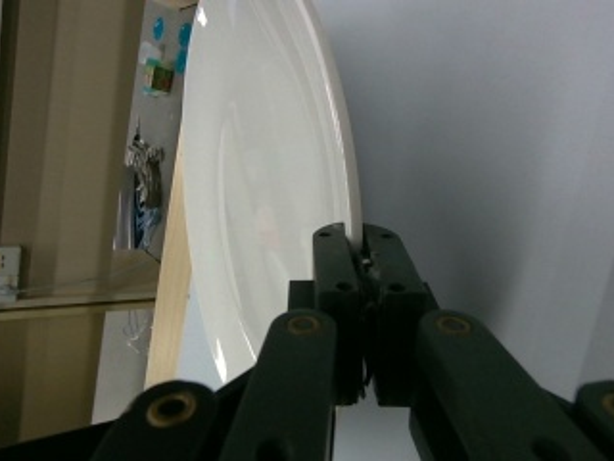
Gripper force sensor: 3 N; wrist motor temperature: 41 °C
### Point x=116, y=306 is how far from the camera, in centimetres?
139

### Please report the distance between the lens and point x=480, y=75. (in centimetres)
14

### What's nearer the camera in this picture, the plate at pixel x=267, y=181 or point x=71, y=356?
plate at pixel x=267, y=181

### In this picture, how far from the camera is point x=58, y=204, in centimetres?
125

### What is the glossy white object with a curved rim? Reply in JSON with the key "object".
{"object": "plate"}

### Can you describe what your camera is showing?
A black gripper is closed on the edge of a white dish, with a pale surface on the right and some small clutter in the background on the left.

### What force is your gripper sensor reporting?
It reads 3 N.

